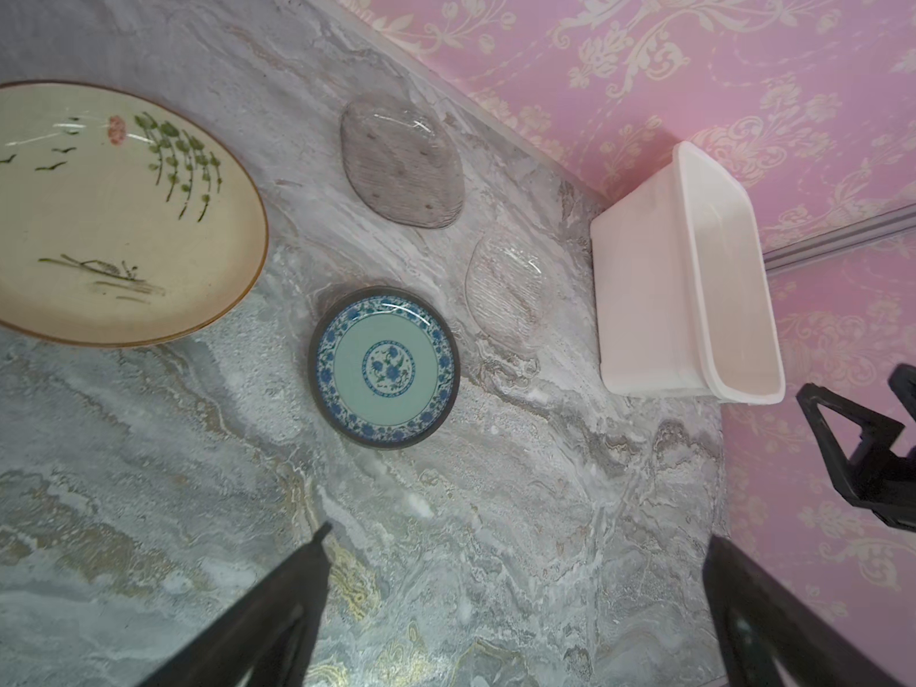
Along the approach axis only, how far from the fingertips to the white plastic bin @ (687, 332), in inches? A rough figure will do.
That'd be 14 in.
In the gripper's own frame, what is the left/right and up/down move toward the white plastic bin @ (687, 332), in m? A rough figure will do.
Go 0.21 m to the right and 0.12 m down.
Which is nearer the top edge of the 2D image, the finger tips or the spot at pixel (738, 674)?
The finger tips are nearer the top of the 2D image than the spot at pixel (738, 674).
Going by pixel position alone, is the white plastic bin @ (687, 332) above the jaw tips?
Yes.
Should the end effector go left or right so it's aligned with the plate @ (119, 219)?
From what I can see, left.
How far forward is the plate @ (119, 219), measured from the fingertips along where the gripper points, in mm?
239 mm more.
